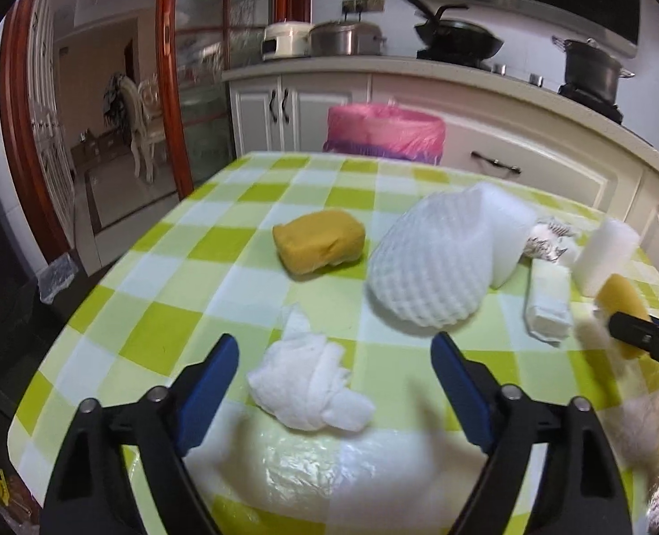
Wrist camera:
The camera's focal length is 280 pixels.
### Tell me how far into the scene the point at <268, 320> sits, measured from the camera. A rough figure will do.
about 19 cm

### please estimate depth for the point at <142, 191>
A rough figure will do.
about 194 cm

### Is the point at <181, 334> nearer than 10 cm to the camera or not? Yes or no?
no

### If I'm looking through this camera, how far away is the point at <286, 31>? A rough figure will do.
about 90 cm

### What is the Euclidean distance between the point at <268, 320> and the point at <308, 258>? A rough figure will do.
about 5 cm

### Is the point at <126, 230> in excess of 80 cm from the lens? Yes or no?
yes

